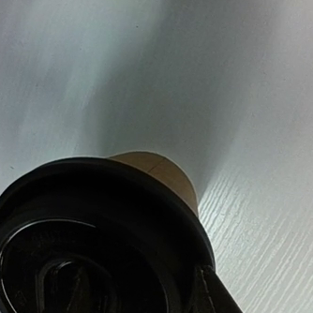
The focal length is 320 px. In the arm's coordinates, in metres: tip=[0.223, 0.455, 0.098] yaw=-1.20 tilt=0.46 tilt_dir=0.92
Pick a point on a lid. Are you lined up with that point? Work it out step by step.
Lid: pixel (100, 222)
Spot straight below the gripper: (142, 283)
Offset right in the image ≈ -0.010 m
Offset up in the image ≈ 0.023 m
Image right, in the arm's axes = (cos(yaw), sin(yaw)) = (cos(-1.20), sin(-1.20)) = (0.362, -0.932)
Image up, in the arm's axes = (-sin(yaw), cos(yaw)) = (0.932, 0.362)
Move = offset right × image right + offset up × image up = -0.010 × (0.362, -0.932) + 0.023 × (0.932, 0.362) = (0.018, 0.018) m
New position = tip + move = (0.223, 0.455) + (0.018, 0.018) = (0.241, 0.473) m
Length of the move = √(0.018² + 0.018²) = 0.025 m
Lined up (within 0.02 m)? 0.025 ≥ 0.02, so no
